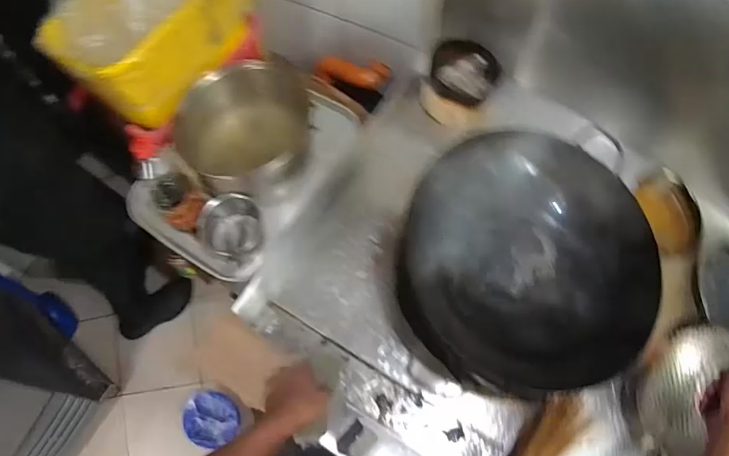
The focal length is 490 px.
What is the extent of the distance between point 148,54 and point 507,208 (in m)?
0.715

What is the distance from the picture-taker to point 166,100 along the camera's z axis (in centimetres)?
95.8

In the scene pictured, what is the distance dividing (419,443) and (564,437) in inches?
9.97

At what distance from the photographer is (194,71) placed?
0.965m

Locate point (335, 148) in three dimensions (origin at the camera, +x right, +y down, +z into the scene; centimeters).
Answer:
(-5.7, -16.1, 97.7)

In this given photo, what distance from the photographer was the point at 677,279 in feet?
2.706

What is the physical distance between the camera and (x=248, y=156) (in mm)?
993

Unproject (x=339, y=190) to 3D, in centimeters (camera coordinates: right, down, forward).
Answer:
(-4.8, -7.3, 95.5)

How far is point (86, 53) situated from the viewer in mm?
840

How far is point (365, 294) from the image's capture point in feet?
2.808

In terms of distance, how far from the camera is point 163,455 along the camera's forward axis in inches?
52.69

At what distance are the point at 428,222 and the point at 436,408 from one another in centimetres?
32.2

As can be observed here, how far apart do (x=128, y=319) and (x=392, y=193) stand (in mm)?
1051

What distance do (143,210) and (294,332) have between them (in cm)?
39.9

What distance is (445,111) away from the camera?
0.965 meters

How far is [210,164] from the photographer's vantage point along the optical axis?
99.0 cm

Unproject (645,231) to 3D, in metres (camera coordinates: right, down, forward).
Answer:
(0.521, -0.001, 0.791)
